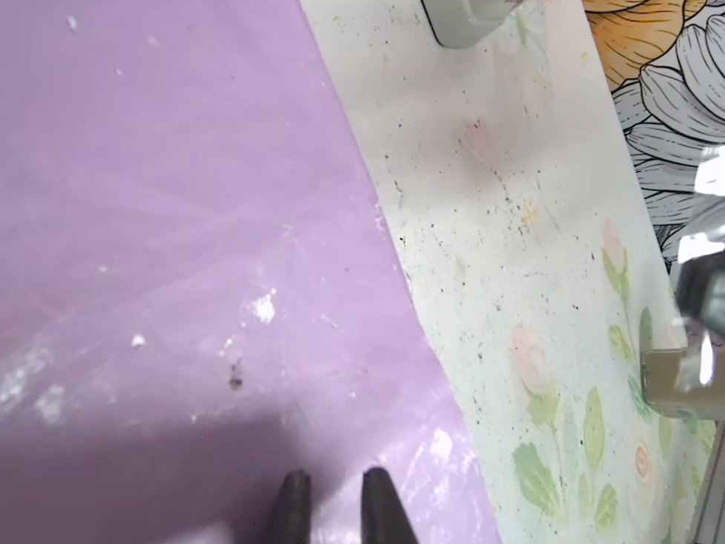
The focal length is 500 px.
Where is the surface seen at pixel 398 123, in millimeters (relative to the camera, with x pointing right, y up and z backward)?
(18, 75, -262)

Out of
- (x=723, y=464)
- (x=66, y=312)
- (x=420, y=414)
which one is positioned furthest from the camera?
(x=723, y=464)

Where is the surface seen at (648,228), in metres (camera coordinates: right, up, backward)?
(0.291, 0.045, -0.524)

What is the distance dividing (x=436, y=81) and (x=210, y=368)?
251mm

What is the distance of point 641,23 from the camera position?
543 millimetres

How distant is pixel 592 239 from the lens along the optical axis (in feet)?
1.366

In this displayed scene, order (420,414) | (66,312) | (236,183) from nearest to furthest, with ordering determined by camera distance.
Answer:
(66,312) → (236,183) → (420,414)

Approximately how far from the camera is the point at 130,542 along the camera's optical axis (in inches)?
3.00

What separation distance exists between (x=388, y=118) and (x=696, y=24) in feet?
1.485

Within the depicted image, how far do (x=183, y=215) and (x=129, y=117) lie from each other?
18mm

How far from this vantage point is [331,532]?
0.337 ft

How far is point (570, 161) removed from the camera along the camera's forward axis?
41.3 centimetres

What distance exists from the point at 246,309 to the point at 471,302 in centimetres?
20.6

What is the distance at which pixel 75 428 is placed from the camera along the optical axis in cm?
7.2

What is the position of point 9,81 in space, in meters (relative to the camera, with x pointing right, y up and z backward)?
(-0.053, 0.027, -0.069)

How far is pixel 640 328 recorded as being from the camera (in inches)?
18.01

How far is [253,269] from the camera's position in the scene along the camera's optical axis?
0.096 metres

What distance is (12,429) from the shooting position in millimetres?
67

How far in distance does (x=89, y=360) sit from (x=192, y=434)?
2.1cm

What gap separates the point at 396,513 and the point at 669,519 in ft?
1.445

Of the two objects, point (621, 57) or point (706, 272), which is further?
point (621, 57)

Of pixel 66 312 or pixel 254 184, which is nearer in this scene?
pixel 66 312

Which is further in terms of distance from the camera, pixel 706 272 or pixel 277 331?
pixel 706 272
